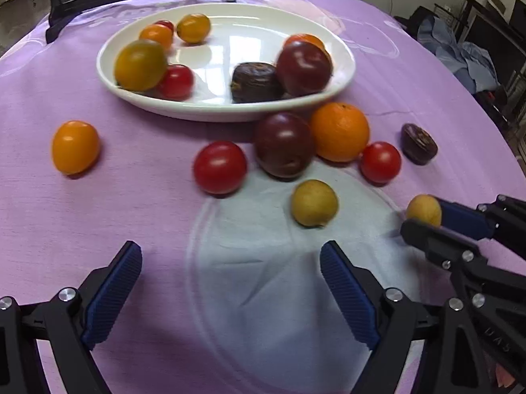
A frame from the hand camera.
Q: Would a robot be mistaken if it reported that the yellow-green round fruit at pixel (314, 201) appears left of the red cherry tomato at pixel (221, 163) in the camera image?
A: Yes
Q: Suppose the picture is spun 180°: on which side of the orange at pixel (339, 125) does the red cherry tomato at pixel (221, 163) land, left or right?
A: Right
